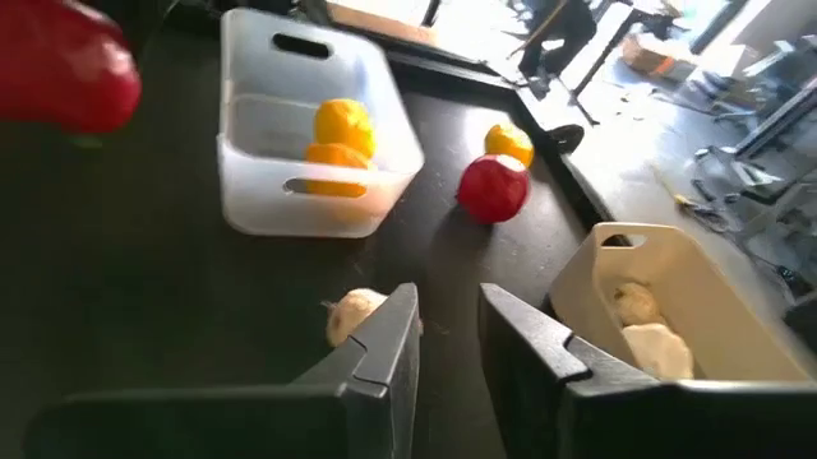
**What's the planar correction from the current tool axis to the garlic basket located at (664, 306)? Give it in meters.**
0.237 to the right; 0.161 down

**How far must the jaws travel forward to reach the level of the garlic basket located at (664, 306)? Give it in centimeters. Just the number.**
26.5

